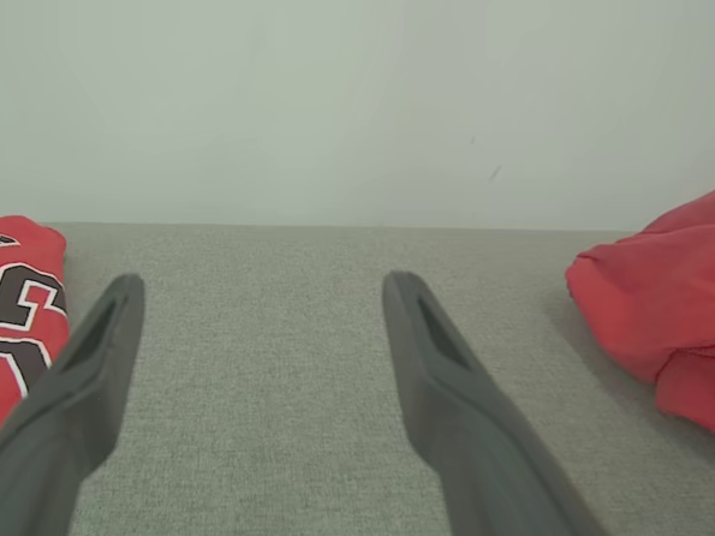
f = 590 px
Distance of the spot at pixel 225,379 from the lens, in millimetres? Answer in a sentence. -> In camera coordinates, the spot at pixel 225,379 has a depth of 290 mm.
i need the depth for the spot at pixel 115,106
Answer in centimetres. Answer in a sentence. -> The spot at pixel 115,106 appears at a camera distance of 54.3 cm.
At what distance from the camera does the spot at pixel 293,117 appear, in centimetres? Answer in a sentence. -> From the viewpoint of this photo, the spot at pixel 293,117 is 58.5 cm away.
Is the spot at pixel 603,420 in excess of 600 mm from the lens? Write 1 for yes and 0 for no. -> 0
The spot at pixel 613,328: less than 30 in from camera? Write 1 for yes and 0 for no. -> 1
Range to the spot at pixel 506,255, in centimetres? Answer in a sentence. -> The distance between the lens and the spot at pixel 506,255 is 45.5 cm.
